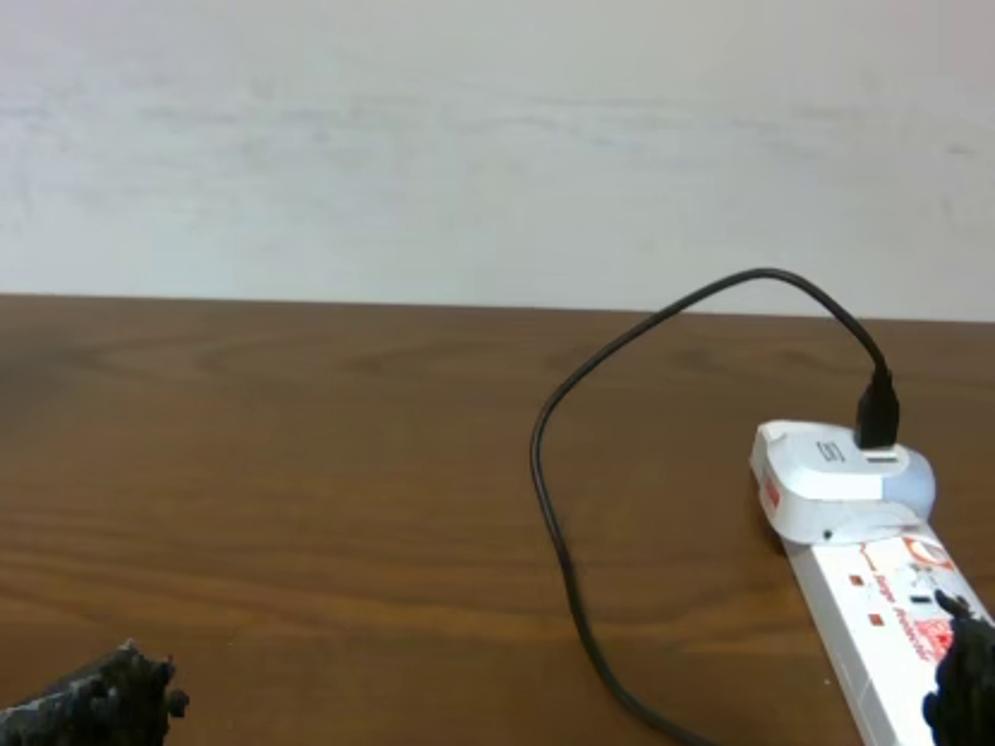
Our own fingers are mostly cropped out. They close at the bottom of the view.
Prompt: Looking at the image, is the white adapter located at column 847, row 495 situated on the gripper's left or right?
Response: Right.

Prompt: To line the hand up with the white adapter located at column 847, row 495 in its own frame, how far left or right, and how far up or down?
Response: Right 13.5 cm; down 9.2 cm.

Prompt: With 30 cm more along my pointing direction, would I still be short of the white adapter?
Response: No.

